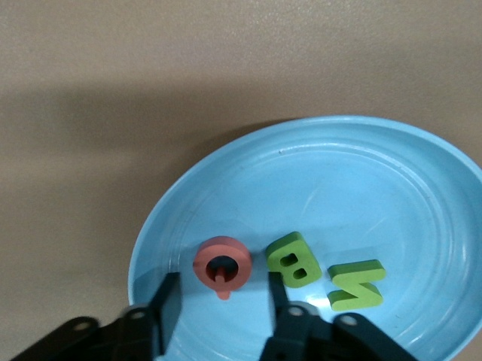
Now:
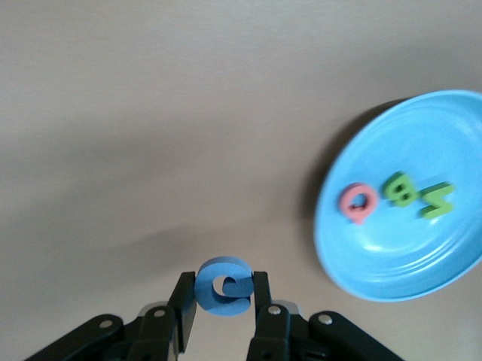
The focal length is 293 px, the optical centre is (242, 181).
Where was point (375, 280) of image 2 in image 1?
out of view
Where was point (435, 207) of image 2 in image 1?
[352, 295]
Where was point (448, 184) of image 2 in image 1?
[378, 265]
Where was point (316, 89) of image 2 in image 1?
[152, 77]
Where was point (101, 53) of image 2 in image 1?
out of view
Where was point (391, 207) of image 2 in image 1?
hidden
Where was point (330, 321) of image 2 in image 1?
on the gripper
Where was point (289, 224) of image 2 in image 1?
[117, 276]
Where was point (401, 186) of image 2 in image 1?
[296, 257]
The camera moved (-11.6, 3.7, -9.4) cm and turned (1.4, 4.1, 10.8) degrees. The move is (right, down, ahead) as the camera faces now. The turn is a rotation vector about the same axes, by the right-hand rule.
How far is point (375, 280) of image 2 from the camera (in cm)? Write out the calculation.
Same point in image 1: out of view, so can't triangulate
Depth ≈ 28.5 cm
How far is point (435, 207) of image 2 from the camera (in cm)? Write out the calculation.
Same point in image 1: (352, 295)
Lens distortion: small
Without the rotation = (352, 295) rotated by (-1.4, -4.1, -10.8) degrees = (349, 280)
Shift in x = 349 - 435 = -86 px
Pixels from centre = 349 - 242 = 107 px
Depth = (focal length · move right - pixels from centre · move ahead) / shift = (293 · (-11.6) - 107 · (-9.4)) / (-86) = (-3398.8 - (-1005.8)) / (-86) = -2393 / (-86) = 27.8 cm
